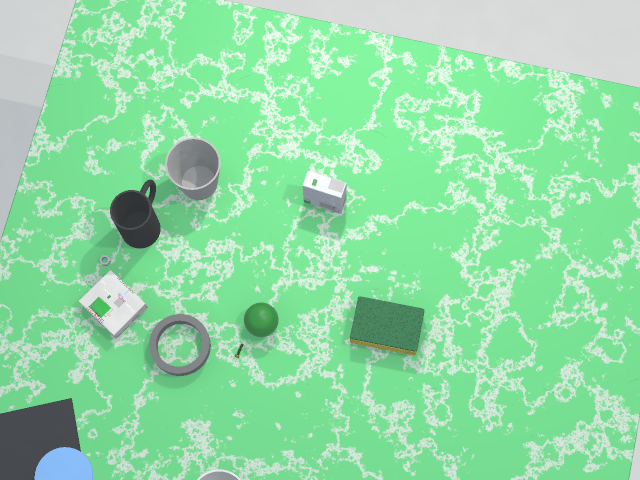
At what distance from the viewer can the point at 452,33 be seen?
10.392 feet

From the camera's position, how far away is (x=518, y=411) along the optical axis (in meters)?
2.160

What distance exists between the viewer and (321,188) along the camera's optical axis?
2.173m

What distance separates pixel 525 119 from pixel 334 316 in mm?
476

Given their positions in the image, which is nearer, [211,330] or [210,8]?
[211,330]

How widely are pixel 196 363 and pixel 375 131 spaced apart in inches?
19.79

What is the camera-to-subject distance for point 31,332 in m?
2.208

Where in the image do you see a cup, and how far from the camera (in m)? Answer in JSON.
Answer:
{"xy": [194, 167], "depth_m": 2.278}

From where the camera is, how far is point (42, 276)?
2.234 meters

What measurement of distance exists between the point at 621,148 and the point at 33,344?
1.041m

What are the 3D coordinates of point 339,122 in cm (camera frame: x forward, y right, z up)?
(230.0, 3.4, 20.2)

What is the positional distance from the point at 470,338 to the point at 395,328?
13.0 cm

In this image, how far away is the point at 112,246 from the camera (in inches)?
88.42

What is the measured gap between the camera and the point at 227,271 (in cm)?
223.1

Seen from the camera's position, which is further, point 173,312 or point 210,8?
point 210,8

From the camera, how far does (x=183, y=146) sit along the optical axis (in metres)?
2.205

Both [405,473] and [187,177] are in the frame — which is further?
[187,177]

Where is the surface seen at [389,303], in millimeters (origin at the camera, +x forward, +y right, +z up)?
(2172, 113, -103)
